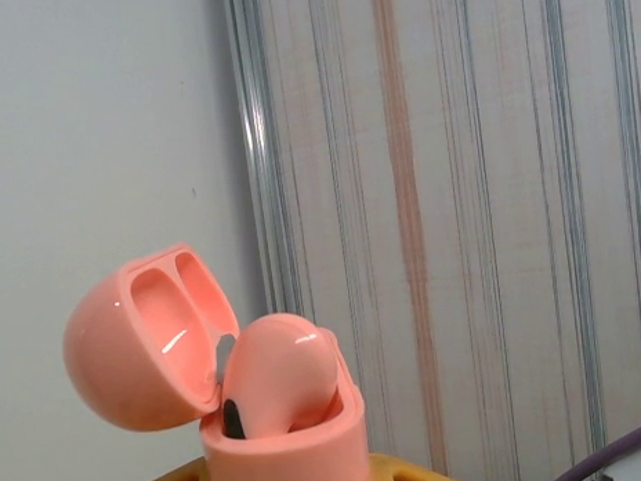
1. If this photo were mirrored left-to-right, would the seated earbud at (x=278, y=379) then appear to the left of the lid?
yes
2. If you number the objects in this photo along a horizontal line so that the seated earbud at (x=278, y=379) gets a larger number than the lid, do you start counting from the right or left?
left
